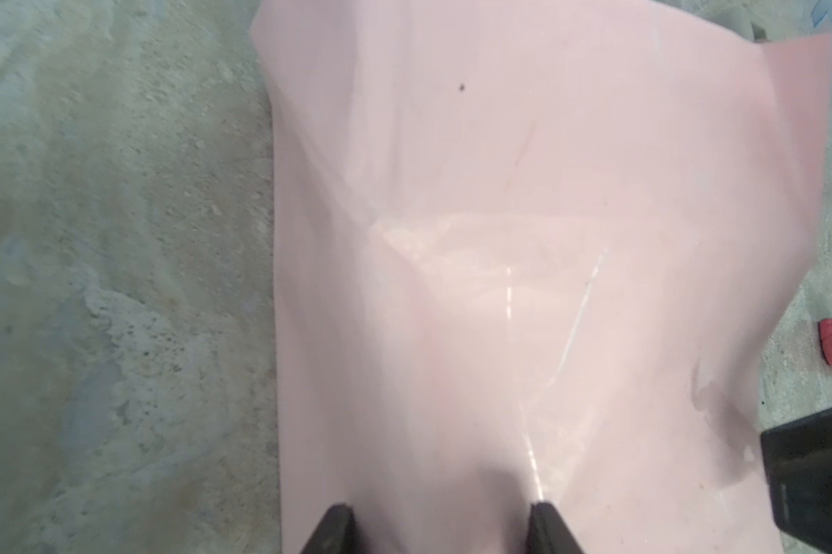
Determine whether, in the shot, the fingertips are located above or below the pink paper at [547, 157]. The fingertips appear below the pink paper at [547, 157] in the shot.
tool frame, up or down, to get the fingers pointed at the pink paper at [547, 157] It's up in the gripper's frame.
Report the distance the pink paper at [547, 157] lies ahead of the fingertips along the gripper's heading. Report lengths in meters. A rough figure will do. It's 0.04 meters.
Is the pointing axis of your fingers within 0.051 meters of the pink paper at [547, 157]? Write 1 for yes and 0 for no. 0
